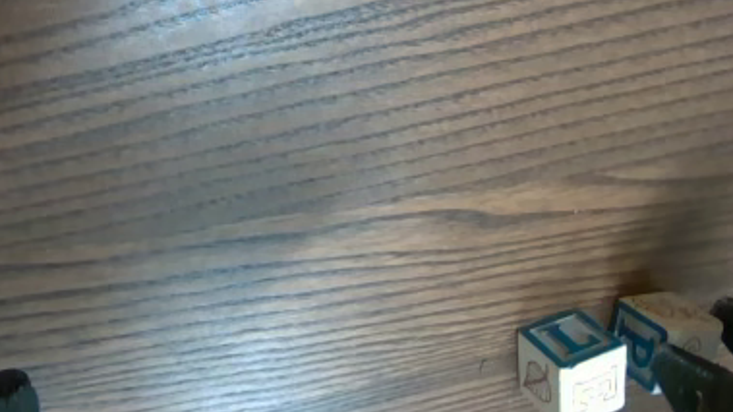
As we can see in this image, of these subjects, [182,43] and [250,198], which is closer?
[182,43]

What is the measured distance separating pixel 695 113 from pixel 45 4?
0.238 m

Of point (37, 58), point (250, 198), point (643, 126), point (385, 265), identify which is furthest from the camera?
point (643, 126)

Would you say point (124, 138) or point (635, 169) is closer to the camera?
point (124, 138)

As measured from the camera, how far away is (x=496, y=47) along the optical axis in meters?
0.212

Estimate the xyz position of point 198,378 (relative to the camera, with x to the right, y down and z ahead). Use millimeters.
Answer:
(-56, 58, 211)

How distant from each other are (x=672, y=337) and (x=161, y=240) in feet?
0.648

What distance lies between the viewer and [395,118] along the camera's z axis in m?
0.207

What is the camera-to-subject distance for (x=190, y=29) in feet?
0.572

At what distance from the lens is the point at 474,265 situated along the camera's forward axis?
0.784 ft

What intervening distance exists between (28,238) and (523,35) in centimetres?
16.9

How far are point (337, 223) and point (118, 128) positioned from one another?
0.247ft

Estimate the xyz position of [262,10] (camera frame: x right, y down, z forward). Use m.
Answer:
(-0.030, -0.057, 0.180)

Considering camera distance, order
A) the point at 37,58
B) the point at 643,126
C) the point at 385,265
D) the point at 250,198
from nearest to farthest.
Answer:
the point at 37,58
the point at 250,198
the point at 385,265
the point at 643,126

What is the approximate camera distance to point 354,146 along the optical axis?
0.671 feet

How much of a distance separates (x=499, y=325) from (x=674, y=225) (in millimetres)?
90

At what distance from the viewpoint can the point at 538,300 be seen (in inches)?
10.12

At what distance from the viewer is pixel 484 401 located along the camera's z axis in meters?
0.265

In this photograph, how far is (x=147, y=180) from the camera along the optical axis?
7.24 inches

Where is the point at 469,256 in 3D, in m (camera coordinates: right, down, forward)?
(0.038, 0.019, 0.237)

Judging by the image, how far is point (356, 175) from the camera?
0.683ft

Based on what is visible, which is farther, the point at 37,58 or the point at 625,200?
the point at 625,200

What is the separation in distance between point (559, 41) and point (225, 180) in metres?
0.125
